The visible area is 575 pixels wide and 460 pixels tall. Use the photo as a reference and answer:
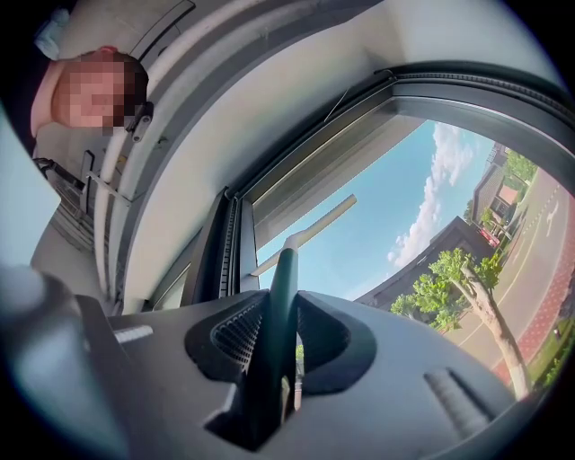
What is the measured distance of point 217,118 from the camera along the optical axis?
36.6 centimetres

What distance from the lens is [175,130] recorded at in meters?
0.466

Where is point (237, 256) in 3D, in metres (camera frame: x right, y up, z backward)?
(-0.097, -0.061, -0.270)

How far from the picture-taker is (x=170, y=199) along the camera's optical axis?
19.42 inches

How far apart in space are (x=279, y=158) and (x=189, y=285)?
0.398 m

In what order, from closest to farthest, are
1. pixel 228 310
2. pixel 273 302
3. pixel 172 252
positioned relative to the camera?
1. pixel 228 310
2. pixel 273 302
3. pixel 172 252

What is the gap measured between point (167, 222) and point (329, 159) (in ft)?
2.592

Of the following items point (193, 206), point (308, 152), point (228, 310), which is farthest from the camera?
point (193, 206)

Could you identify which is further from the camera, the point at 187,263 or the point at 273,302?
the point at 187,263

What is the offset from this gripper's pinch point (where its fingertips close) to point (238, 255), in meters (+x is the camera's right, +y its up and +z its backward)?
(-0.088, -0.006, -0.163)

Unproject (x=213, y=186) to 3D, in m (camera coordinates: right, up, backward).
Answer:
(-0.297, 0.169, -0.519)

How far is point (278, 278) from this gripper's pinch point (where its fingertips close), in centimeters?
1.1

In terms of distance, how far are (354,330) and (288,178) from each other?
1.634 ft

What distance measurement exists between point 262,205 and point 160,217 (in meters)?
0.524

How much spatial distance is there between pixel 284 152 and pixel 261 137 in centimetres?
14.8

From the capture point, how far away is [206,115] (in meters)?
0.348

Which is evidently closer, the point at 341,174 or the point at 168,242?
the point at 341,174

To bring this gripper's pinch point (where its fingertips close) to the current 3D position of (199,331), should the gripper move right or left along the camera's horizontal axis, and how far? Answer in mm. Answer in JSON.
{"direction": "left", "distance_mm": 28}

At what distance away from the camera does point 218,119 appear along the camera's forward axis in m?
0.370

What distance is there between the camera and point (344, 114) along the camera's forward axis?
32.4cm

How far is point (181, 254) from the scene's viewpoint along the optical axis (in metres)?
0.698

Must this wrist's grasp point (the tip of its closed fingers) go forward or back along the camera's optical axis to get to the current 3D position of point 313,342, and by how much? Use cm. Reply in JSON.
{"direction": "back", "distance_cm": 3.5}

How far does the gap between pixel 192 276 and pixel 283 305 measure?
224 millimetres

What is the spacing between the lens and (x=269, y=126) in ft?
1.397

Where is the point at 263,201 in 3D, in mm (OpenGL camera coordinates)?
(-81, 98, -518)

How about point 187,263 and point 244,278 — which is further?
point 187,263

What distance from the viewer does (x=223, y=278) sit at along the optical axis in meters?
0.218
